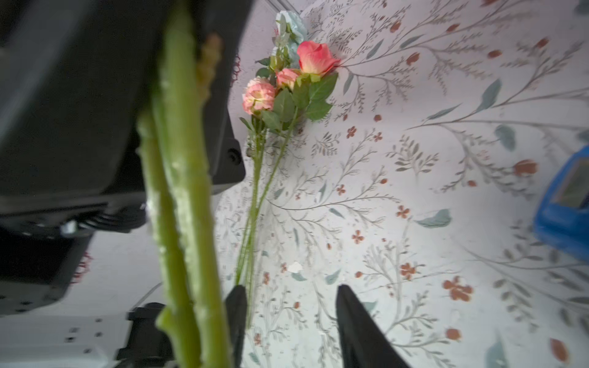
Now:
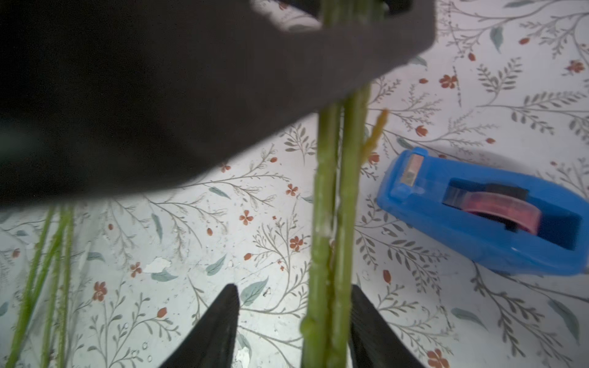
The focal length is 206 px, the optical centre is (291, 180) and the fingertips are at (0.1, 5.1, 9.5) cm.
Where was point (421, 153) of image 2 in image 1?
out of view
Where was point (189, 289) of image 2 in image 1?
[313, 292]
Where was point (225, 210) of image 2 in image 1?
[340, 229]
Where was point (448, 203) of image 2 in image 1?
out of view
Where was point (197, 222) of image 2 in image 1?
[320, 237]
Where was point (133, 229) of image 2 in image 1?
[283, 238]
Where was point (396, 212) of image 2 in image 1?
[577, 251]
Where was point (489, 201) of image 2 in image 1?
out of view
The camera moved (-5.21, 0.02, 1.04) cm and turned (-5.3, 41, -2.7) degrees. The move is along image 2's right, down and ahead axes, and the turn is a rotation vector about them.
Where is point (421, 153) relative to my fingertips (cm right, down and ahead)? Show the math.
Match in image 1: out of view, so can't triangulate
Estimated depth ≈ 15.8 cm
Right of the camera ≈ 10.0 cm
Down from the camera ≈ -1.9 cm
Offset = (right, down, depth) - fingertips = (10.0, -1.9, 15.8) - (0.1, 5.1, 9.5) = (9.9, -7.0, 6.3) cm
Is that point where the fingertips would close? no
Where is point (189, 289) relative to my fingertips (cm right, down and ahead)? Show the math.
Match in image 1: (313, 292)
Lens distortion: small
Without the rotation = (313, 292) rotated by (5.3, -41, 2.7) degrees = (144, 286)
Shift in x = 144 - 189 = -45 px
Pixels from centre = 144 - 291 = -147 px
Depth = (focal length × move right - pixels from centre × move ahead) / shift = (206 × (-5.21) - (-147) × 1.04) / (-45) = (-1073.26 - (-152.88)) / (-45) = -920.38 / (-45) = 20.5 cm
Right of the camera ≈ -10.2 cm
Down from the camera ≈ 10.1 cm
Offset = (right, down, depth) - fingertips = (-10.2, 10.1, 20.5) - (0.1, 5.1, 9.5) = (-10.3, 5.0, 11.0) cm
Is that point where the fingertips would close? no
